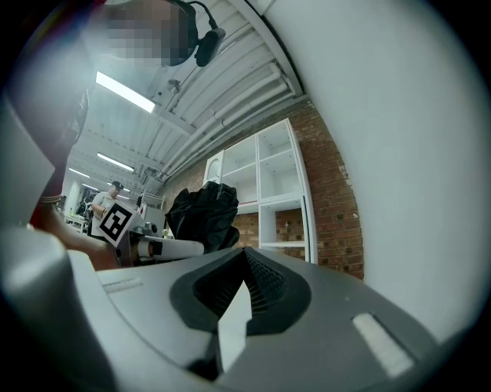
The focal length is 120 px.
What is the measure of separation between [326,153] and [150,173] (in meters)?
4.703

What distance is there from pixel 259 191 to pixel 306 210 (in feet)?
1.067

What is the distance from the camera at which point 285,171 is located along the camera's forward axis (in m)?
0.960

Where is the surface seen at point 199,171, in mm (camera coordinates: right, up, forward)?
(-908, 446, 2176)

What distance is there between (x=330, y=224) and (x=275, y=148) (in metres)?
0.839

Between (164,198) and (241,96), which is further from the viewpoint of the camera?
(164,198)

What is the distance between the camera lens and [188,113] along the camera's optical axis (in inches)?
66.87

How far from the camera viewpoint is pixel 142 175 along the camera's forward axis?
374.7cm

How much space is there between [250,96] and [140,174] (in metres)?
5.011

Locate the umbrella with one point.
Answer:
(202, 214)

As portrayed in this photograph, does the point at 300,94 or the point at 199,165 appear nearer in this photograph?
the point at 300,94

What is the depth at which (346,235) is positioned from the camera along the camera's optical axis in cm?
60.8

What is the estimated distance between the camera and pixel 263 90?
1126 mm

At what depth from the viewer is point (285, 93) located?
1.074m

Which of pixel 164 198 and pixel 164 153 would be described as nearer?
pixel 164 153

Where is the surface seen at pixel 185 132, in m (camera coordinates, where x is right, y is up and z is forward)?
(-1.141, 1.148, 1.893)

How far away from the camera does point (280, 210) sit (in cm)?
84.7

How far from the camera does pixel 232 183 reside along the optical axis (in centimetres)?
118.4
